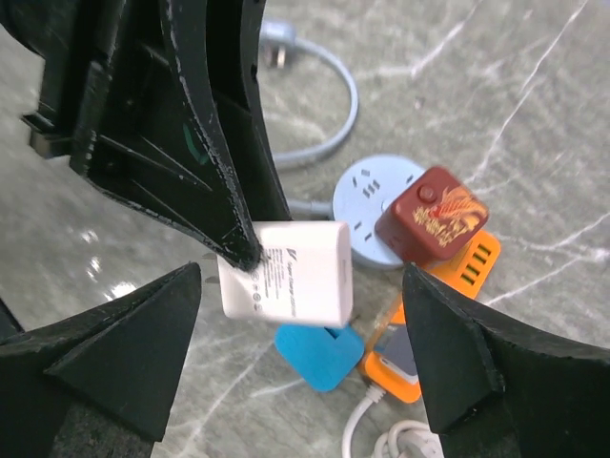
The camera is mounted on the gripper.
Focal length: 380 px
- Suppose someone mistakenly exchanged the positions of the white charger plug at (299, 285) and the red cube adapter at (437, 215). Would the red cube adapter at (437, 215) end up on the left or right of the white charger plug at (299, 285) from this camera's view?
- left
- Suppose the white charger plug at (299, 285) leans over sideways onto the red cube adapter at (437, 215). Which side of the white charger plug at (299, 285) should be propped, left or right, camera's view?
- right
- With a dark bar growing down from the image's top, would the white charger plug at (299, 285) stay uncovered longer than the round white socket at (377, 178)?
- yes
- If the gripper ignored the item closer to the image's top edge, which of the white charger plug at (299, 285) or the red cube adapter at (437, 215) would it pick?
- the white charger plug
